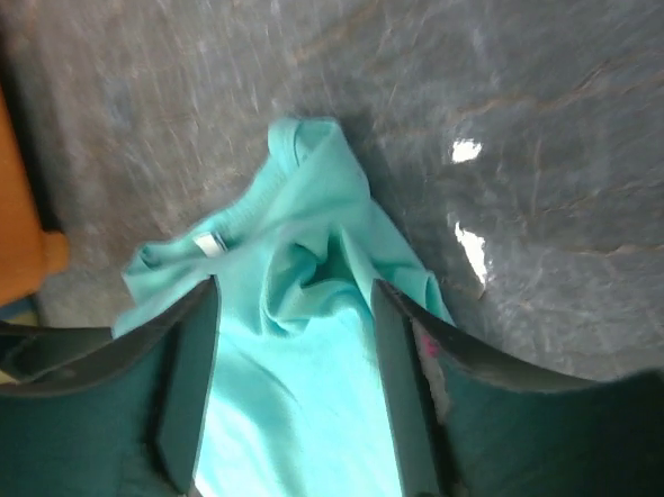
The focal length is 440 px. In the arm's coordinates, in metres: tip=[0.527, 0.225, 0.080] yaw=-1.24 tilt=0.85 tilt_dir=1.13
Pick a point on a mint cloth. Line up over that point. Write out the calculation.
Mint cloth: at (297, 423)
Where the gripper would land: (343, 263)
Offset right in the picture ~ -0.022 m
Offset up in the picture ~ -0.088 m
Picture right, in the arm's axes = (cos(yaw), sin(yaw)) = (cos(-1.24), sin(-1.24)) = (0.325, -0.946)
Picture up, in the arm's axes = (-sin(yaw), cos(yaw)) = (0.946, 0.325)
Move = offset right * picture right + offset up * picture up = -0.022 * (0.325, -0.946) + (-0.088) * (0.946, 0.325) = (-0.090, -0.008) m
Target = tip + move = (0.527, 0.225) + (-0.090, -0.008) = (0.437, 0.217) m
Length of the move = sqrt((-0.090)**2 + (-0.008)**2) = 0.090 m
Lined up already (within 0.02 m)? 0.090 >= 0.02, so no
